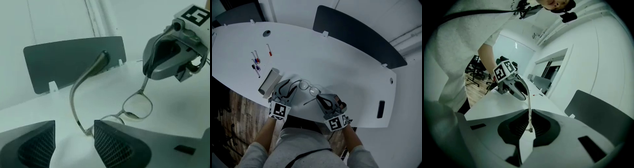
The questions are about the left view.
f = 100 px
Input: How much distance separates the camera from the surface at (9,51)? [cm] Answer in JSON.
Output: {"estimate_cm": 33.5}
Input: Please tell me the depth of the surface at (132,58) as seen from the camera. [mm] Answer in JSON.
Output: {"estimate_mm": 988}
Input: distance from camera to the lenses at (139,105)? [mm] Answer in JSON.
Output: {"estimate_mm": 252}
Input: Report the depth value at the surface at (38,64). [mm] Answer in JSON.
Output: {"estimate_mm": 374}
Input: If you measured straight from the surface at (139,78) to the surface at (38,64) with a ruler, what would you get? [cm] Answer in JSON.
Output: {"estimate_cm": 48.4}
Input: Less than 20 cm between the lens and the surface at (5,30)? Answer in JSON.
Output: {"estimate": false}
